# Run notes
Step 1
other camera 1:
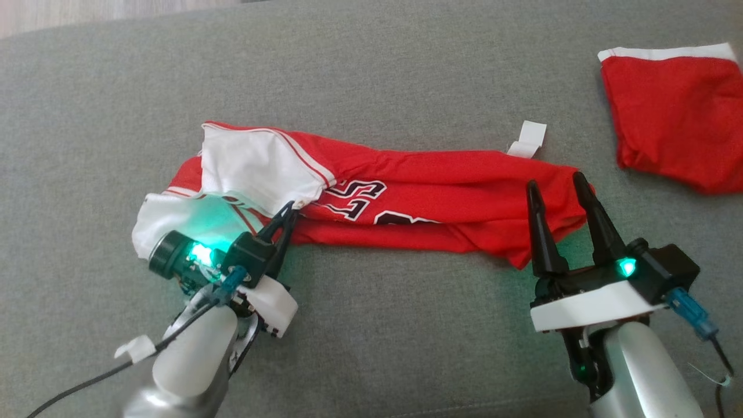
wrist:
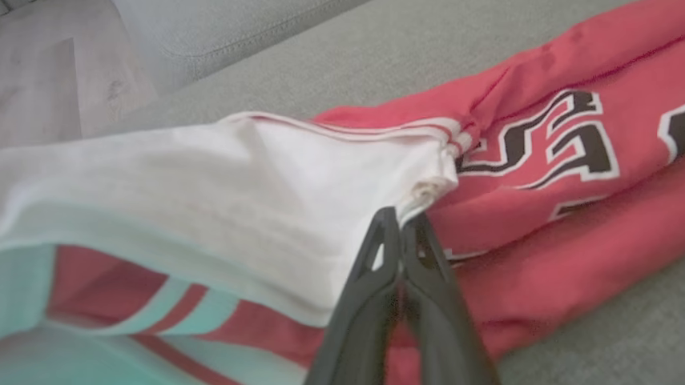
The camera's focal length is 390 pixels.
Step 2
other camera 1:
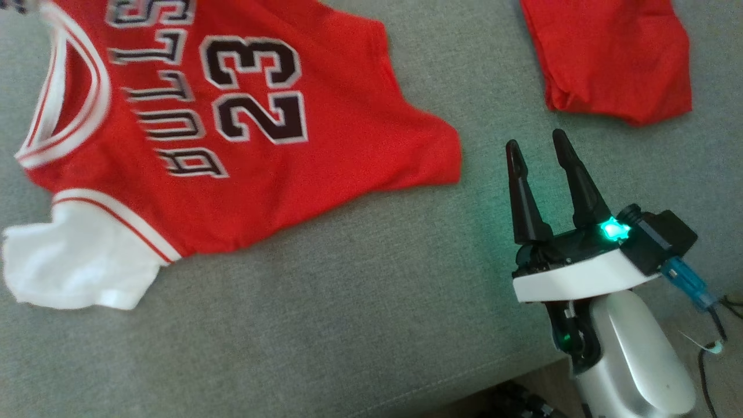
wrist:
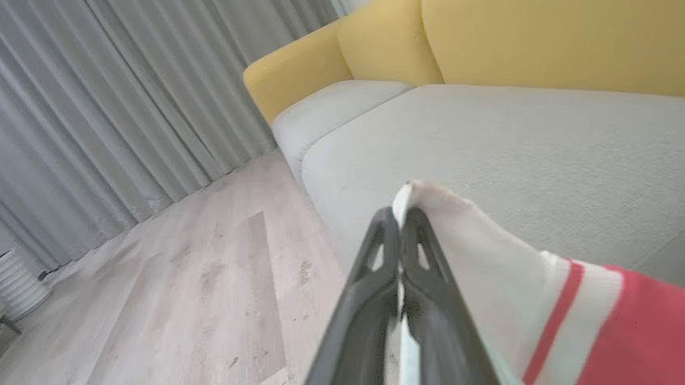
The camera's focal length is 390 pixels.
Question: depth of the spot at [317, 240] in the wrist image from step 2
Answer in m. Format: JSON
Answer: {"estimate_m": 1.528}

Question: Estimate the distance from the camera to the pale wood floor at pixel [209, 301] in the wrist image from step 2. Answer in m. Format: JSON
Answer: {"estimate_m": 1.531}

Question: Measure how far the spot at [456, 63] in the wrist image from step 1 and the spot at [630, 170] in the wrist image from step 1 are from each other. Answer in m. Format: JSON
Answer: {"estimate_m": 0.116}

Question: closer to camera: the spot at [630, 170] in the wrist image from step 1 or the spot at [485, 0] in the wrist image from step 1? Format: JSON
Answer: {"estimate": "spot at [630, 170] in the wrist image from step 1"}

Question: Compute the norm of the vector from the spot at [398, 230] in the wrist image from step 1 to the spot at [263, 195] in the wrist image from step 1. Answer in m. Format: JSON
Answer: {"estimate_m": 0.051}

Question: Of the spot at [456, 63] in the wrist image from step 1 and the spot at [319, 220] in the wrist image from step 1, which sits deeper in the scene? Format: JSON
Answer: {"estimate": "spot at [456, 63] in the wrist image from step 1"}

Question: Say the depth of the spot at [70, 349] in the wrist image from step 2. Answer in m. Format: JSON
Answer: {"estimate_m": 1.778}

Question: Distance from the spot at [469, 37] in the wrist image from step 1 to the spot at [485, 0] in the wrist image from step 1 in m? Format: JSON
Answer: {"estimate_m": 0.054}

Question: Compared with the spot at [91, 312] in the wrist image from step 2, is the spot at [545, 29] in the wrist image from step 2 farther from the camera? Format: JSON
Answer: {"estimate": false}

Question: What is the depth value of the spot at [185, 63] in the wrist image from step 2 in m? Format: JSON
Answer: {"estimate_m": 3.103}

